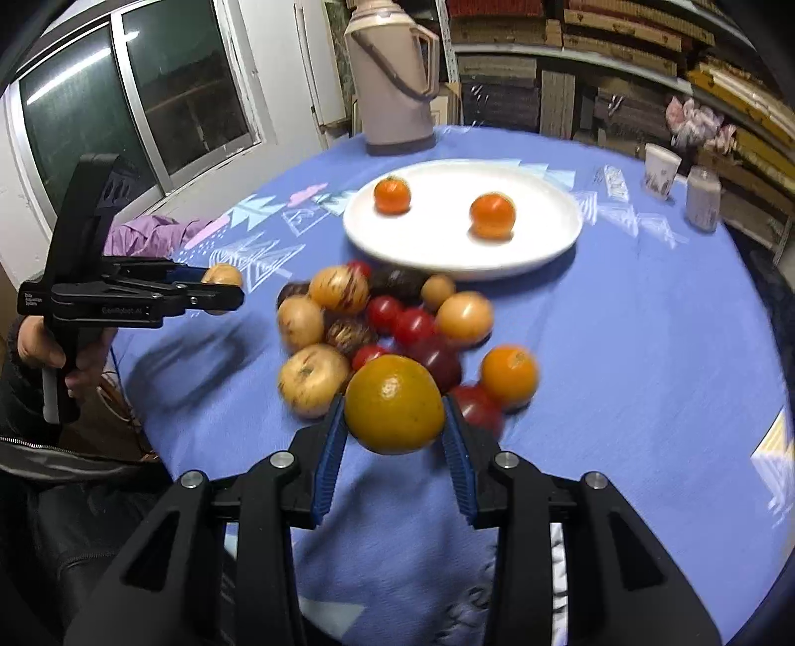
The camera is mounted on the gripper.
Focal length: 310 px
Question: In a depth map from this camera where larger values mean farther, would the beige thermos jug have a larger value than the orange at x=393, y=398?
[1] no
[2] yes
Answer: 2

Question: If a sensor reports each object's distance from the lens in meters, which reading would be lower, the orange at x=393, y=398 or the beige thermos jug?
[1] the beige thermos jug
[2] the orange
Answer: 2

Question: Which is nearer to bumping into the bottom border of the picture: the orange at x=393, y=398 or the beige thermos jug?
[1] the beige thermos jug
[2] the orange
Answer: 2

